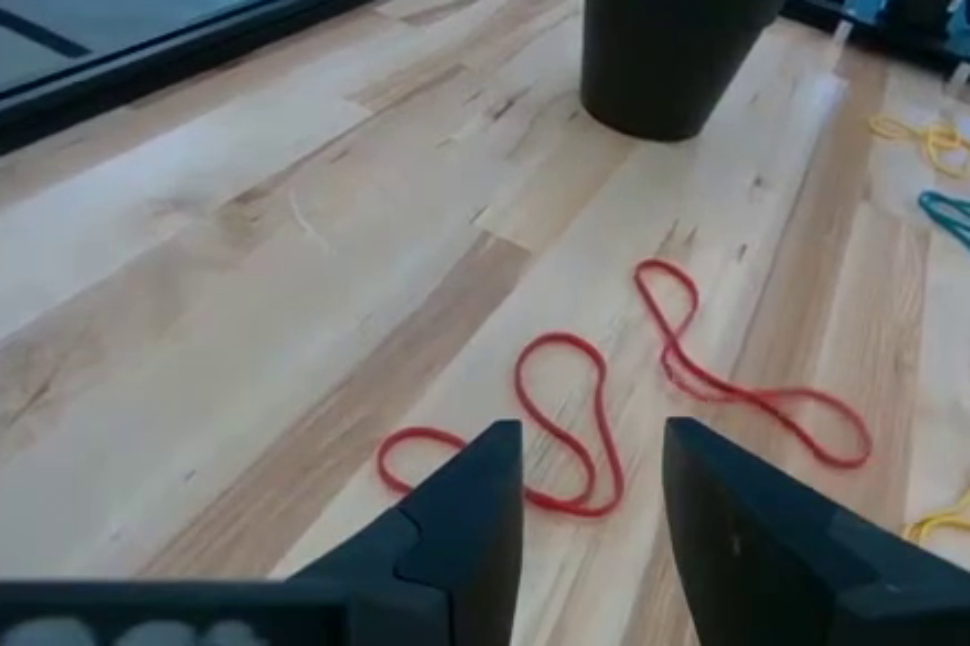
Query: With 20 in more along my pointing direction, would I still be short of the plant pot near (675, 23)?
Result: No
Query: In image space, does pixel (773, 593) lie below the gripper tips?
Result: Yes
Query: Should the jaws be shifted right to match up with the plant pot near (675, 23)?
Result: Yes
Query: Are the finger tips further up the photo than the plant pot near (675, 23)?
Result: No
